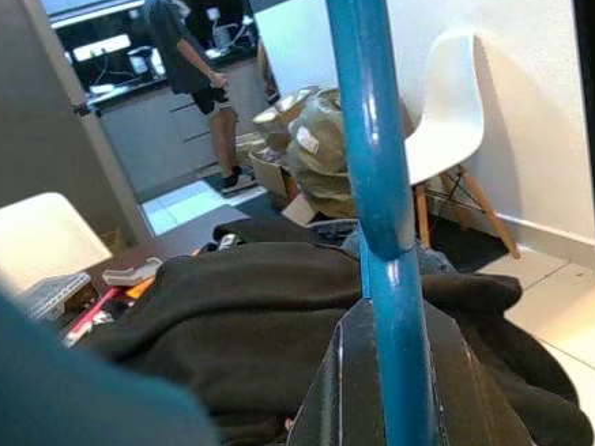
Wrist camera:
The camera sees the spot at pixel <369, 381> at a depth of 75 millimeters.
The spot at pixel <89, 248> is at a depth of 1337 millimeters.
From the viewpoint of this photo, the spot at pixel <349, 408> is 73 millimeters away.
